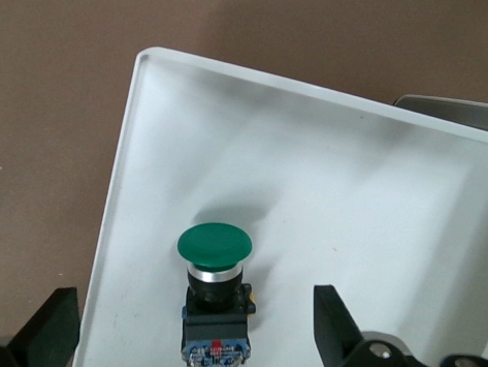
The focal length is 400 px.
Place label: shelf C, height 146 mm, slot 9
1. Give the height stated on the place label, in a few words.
146 mm
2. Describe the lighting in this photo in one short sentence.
The lighting is soft, with gentle shadows on the white surface.
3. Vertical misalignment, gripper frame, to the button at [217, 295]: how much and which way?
2.1 centimetres down.
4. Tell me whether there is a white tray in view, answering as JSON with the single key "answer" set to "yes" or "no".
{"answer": "yes"}
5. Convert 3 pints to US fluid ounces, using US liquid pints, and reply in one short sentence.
Three US liquid pints equal 48 US fluid ounces.
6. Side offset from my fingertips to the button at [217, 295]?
0.9 centimetres to the right.
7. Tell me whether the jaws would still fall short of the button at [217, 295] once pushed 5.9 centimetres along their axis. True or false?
False.
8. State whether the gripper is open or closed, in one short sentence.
The gripper is open.
